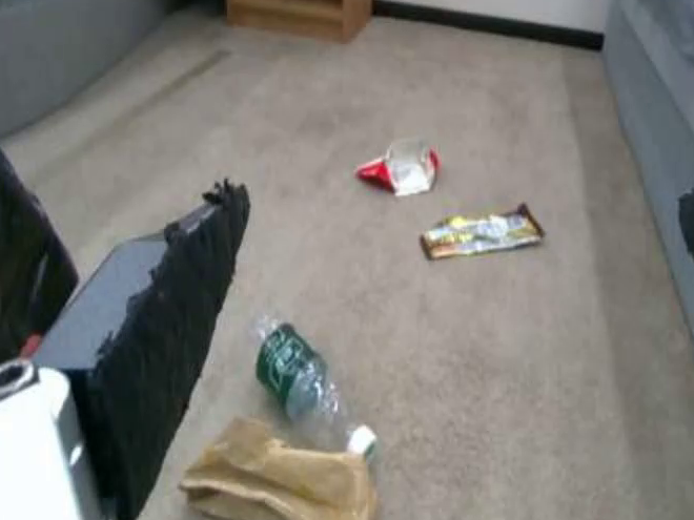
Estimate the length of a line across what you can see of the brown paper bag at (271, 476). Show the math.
Actual size ≈ 17.3 cm
Opposite edges: (198, 460), (375, 501)
Size in the image = √((375 − 198)² + (501 − 460)²) = 182 px
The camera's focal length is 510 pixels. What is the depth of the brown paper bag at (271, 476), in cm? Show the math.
Depth = focal length × actual size ÷ size in the image = 510 × 17.3 ÷ 182 = 48.5 cm
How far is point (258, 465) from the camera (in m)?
0.474
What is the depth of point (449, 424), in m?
0.586
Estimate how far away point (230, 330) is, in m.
0.665
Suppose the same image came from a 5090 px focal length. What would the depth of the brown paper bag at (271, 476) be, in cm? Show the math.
Depth = focal length × actual size ÷ size in the image = 5090 × 17.3 ÷ 182 = 483.8 cm
